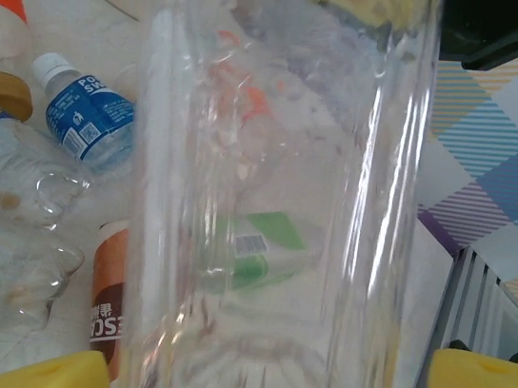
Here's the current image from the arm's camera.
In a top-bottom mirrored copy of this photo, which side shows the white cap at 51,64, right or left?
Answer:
left
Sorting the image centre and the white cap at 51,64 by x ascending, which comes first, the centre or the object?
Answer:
the object
